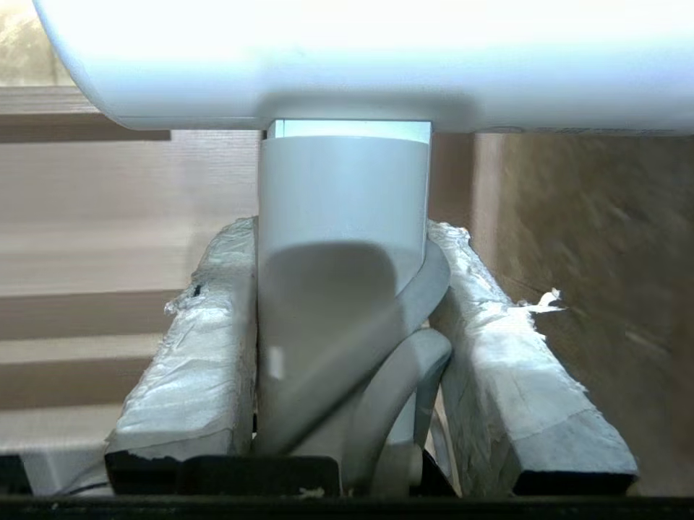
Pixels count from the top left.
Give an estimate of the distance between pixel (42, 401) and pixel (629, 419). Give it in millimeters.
~424 mm.

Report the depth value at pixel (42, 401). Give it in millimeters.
~287 mm.

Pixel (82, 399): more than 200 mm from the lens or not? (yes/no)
Yes.

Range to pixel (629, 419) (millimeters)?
~370 mm.

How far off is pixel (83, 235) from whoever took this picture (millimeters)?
~406 mm.

